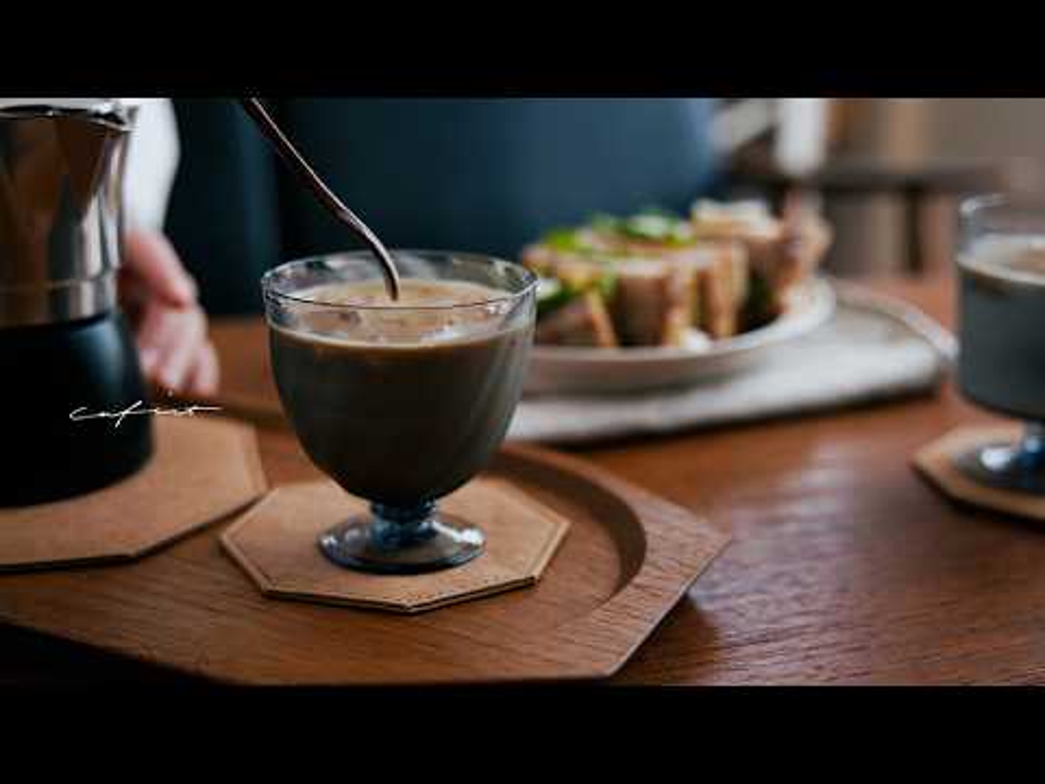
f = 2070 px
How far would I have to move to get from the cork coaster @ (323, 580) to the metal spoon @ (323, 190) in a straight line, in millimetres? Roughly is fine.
129
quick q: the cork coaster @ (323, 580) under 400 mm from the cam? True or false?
false
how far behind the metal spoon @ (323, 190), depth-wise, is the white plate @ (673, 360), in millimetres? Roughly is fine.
256
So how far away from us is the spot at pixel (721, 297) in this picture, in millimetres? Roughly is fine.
1000
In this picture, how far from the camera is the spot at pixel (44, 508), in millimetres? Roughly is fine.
721
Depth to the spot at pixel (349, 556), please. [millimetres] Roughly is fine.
690
